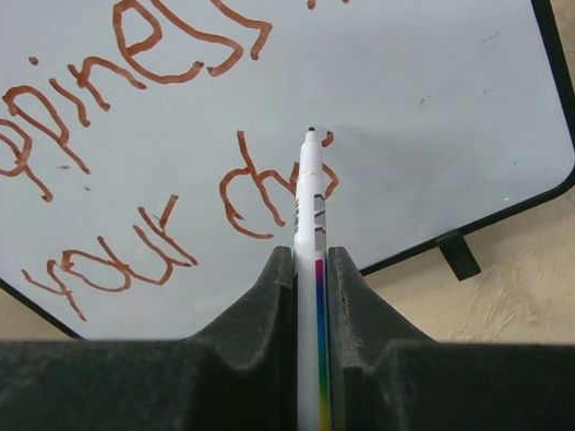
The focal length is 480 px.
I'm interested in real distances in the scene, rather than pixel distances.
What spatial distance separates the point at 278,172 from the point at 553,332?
16.2 cm

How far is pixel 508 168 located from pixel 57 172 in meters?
0.205

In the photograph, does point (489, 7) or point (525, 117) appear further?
point (525, 117)

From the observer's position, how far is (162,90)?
193mm

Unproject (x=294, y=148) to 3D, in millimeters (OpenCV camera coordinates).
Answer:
(3, -29, 207)

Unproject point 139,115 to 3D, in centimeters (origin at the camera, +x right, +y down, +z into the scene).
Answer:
(-6.1, -4.2, 20.0)

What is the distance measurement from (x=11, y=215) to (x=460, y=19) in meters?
0.222

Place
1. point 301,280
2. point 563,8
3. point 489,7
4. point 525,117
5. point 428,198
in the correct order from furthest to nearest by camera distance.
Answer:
point 563,8
point 428,198
point 525,117
point 489,7
point 301,280

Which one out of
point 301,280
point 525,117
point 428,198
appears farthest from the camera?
point 428,198

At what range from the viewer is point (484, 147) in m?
0.201

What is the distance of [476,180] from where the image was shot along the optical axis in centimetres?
21.2

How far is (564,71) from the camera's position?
0.178 meters

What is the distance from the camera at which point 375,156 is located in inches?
8.15

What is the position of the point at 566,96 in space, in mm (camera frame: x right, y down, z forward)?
(114, -49, 184)

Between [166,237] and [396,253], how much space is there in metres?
0.117

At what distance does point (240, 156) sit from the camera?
211 mm

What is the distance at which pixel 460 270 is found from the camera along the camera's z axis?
23.8cm

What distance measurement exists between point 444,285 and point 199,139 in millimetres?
154

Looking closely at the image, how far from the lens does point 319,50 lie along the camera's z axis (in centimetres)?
17.9

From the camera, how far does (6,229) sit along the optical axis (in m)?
0.245

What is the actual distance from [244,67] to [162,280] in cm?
13.2

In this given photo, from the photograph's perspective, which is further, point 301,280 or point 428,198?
point 428,198

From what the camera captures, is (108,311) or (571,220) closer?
(571,220)
